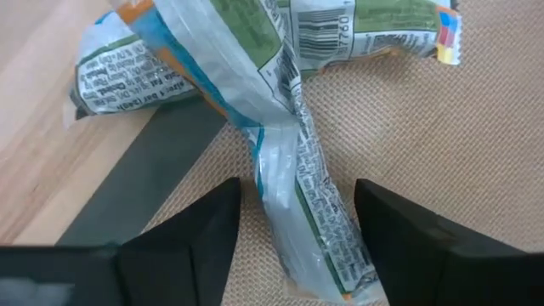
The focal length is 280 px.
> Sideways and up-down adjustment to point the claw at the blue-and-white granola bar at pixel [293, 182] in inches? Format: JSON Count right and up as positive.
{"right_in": -0.2, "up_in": 0.7}
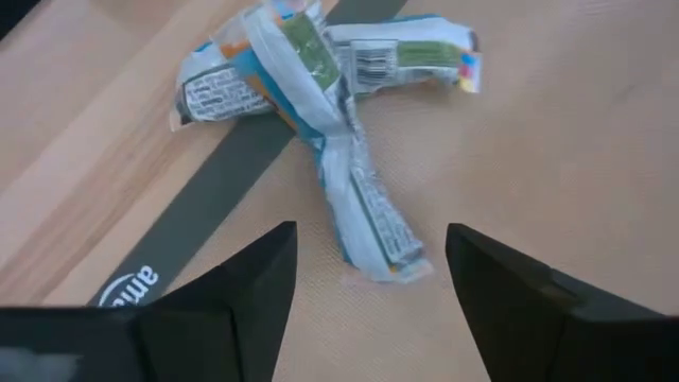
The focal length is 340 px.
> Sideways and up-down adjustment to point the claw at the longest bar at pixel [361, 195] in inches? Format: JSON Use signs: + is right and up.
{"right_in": -0.1, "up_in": 0.2}
